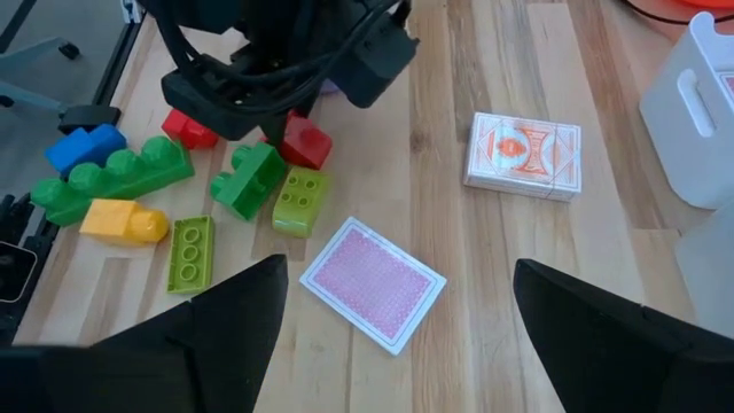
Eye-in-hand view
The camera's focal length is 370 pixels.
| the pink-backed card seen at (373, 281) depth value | 28 cm. |
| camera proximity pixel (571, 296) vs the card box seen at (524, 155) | Pixel (571, 296). |
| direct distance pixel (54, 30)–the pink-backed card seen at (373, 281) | 227 cm. |
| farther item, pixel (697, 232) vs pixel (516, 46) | Pixel (516, 46). |
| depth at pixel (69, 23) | 176 cm. |
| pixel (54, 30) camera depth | 174 cm. |
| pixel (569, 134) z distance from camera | 32 cm. |
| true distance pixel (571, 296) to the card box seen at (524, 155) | 26 cm. |
